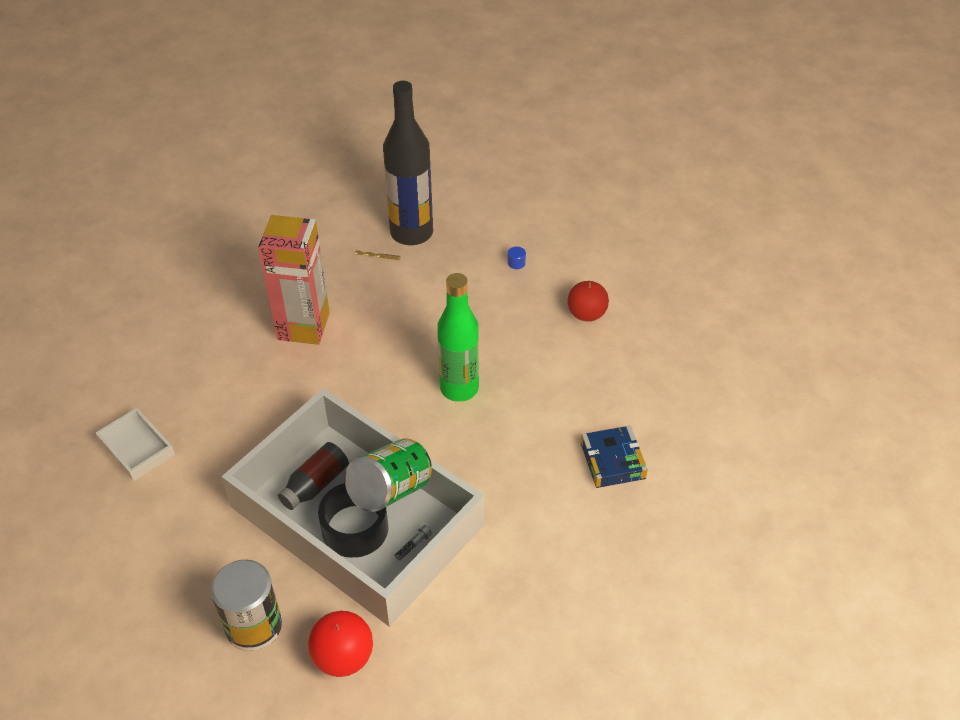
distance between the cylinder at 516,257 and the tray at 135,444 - 68 centimeters
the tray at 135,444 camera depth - 166 centimeters
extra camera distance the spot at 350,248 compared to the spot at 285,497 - 38 centimeters
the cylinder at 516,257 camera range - 189 centimeters
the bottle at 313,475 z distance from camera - 157 centimeters
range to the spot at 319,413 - 165 centimeters
